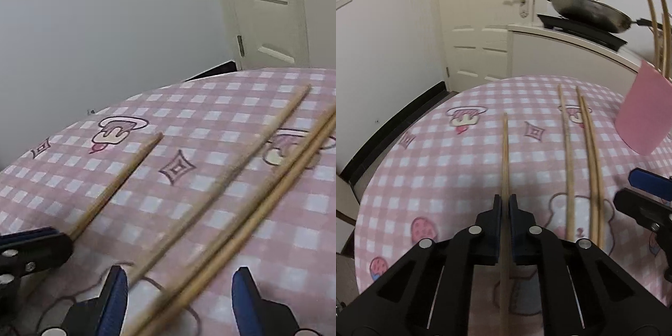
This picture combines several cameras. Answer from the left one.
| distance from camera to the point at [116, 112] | 31.2 cm |
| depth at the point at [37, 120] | 145.1 cm |
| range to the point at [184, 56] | 158.8 cm |
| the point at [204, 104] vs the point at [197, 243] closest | the point at [197, 243] |
